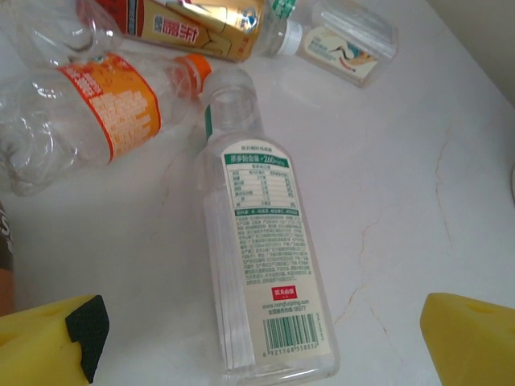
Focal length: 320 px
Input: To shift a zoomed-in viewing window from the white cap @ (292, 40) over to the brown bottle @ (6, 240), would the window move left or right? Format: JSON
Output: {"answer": "left"}
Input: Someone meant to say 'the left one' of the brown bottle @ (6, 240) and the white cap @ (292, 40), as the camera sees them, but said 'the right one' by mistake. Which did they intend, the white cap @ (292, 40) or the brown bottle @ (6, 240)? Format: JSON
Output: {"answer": "the brown bottle"}
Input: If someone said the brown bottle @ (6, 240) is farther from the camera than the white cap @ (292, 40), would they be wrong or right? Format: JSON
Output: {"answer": "wrong"}
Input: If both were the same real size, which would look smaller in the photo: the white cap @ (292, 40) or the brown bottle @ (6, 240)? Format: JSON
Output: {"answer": "the white cap"}
